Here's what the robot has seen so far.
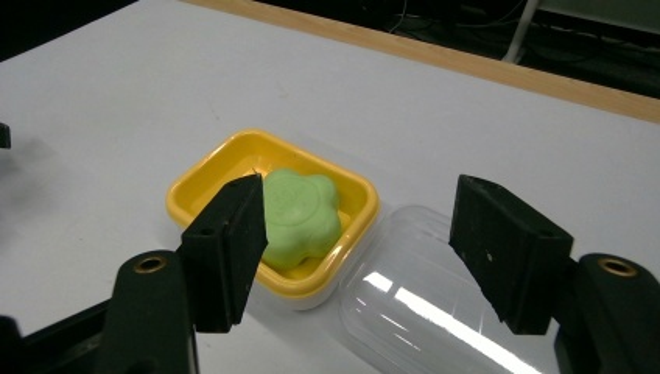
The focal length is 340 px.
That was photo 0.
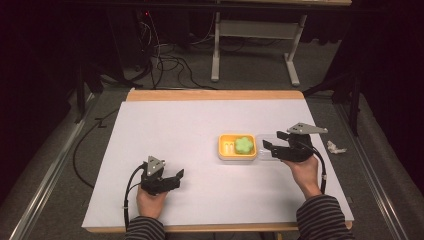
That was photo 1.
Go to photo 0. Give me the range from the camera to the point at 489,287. The point at 489,287 sits about 8.1 cm away.
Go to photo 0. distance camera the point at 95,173 Approximately 29.5 cm.
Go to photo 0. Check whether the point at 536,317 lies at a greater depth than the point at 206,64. No
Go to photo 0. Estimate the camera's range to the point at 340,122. That's 31.8 cm.
